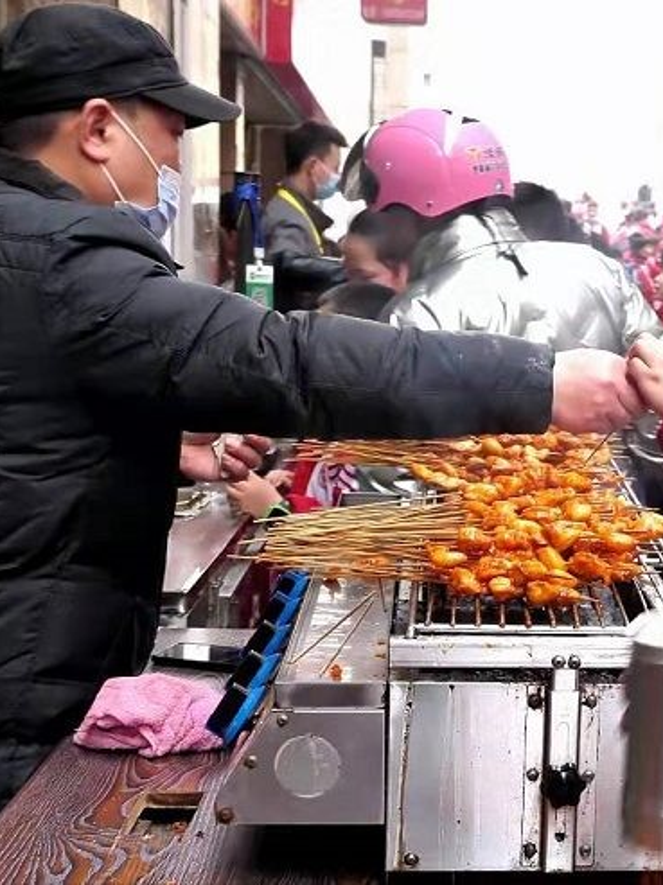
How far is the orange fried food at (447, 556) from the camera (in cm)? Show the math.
Endpoints: (427, 551), (468, 560)
Real size ≈ 8.0 cm
Size in the image = √((468 - 427)² + (560 - 551)²) = 42 px
Focal length ≈ 1310 px
Distance from the camera = focal length × real size / size in the image = 1310 × 8.0 / 42 = 249.5 cm
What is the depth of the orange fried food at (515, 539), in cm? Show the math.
Endpoints: (493, 537), (532, 540)
Real size ≈ 7.8 cm
Size in the image = √((532 - 493)² + (540 - 537)²) = 39 px
Distance from the camera = focal length × real size / size in the image = 1310 × 7.8 / 39 = 262.0 cm
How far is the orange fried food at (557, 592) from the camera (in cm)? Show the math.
Endpoints: (525, 594), (583, 595)
Real size ≈ 10.8 cm
Size in the image = √((583 - 525)² + (595 - 594)²) = 58 px
Distance from the camera = focal length × real size / size in the image = 1310 × 10.8 / 58 = 243.9 cm
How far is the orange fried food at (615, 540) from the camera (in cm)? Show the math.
Endpoints: (599, 540), (637, 544)
Real size ≈ 7.5 cm
Size in the image = √((637 - 599)² + (544 - 540)²) = 38 px
Distance from the camera = focal length × real size / size in the image = 1310 × 7.5 / 38 = 258.6 cm
